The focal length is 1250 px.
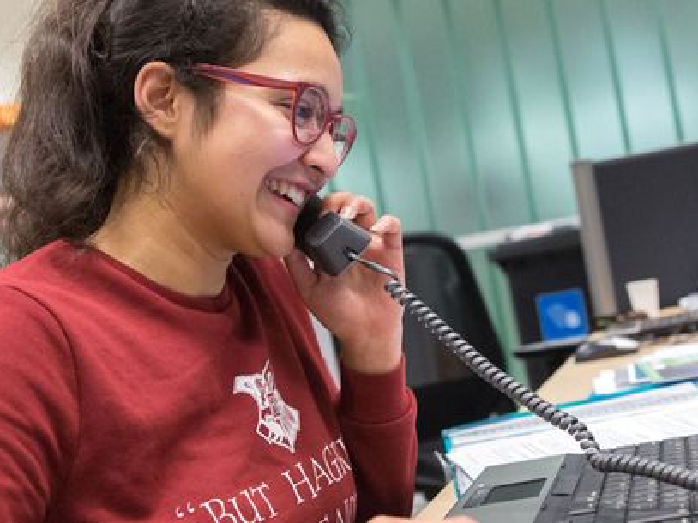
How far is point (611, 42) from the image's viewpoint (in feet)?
15.0

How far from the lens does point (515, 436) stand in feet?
3.94

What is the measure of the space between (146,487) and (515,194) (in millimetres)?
3992

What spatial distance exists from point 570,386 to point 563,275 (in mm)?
1904

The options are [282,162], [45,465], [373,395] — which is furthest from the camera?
[373,395]

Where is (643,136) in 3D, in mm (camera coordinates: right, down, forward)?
(1087, -461, 4568)

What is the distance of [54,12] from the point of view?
3.56 ft

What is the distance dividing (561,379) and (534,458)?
0.82m

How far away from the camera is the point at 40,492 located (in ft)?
2.69

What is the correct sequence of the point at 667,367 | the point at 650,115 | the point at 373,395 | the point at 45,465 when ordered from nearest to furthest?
the point at 45,465 → the point at 373,395 → the point at 667,367 → the point at 650,115

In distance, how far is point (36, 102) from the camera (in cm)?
110

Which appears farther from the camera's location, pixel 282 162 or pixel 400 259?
pixel 400 259

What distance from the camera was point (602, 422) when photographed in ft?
3.80

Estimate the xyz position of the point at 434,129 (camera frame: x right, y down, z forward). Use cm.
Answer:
(33, -51, 485)

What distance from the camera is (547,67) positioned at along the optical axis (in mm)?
4665

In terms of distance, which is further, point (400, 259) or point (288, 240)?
point (400, 259)

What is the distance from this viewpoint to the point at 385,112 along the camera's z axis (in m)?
4.91

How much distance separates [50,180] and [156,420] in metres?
0.26

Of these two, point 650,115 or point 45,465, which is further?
point 650,115

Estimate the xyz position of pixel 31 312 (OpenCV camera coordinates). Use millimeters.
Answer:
(-216, 35, 854)

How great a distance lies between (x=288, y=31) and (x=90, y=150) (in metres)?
0.19

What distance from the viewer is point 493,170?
15.7ft

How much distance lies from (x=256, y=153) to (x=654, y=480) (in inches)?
15.3
